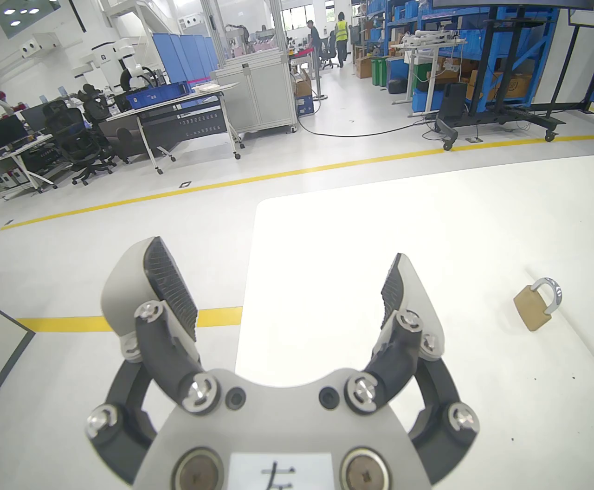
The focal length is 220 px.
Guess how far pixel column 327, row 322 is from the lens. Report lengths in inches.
11.6 in
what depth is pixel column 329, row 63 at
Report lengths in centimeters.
620.9 cm
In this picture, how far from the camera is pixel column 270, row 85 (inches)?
106.3 in
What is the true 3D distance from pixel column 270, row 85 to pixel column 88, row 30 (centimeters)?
494.1 cm
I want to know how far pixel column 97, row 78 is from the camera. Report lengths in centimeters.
346.9 cm
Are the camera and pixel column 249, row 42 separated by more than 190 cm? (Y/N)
Y
